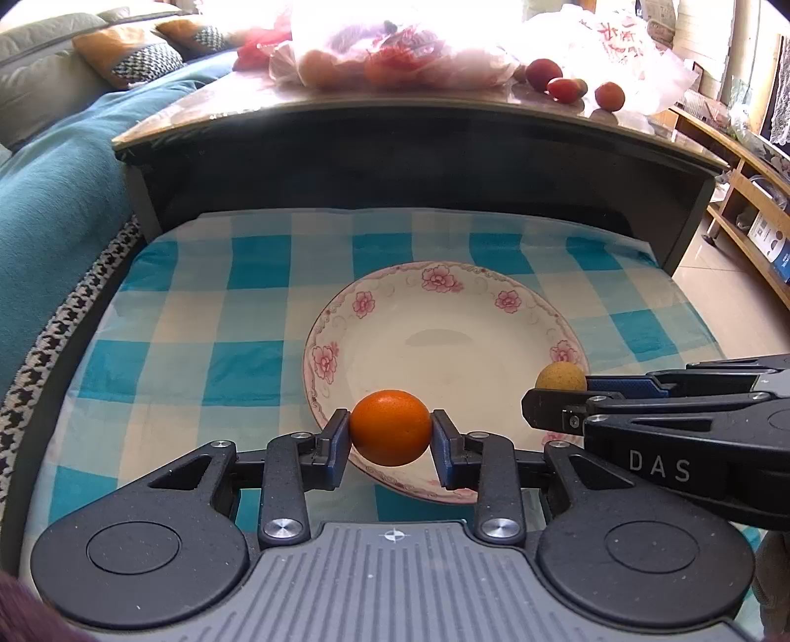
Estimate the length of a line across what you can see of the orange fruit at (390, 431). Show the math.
True span: about 2.9 cm
Edges: (390, 389), (390, 465)
Span in pixels = 465 - 389 = 76 px
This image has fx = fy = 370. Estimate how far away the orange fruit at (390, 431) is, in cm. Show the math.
Depth = focal length * true span / span in pixels = 370 * 2.9 / 76 = 14.1 cm
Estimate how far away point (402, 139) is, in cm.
27.0
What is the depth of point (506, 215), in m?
0.32
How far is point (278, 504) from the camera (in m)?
0.07
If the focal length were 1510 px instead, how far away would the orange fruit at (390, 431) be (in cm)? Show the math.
Depth = focal length * true span / span in pixels = 1510 * 2.9 / 76 = 57.6 cm
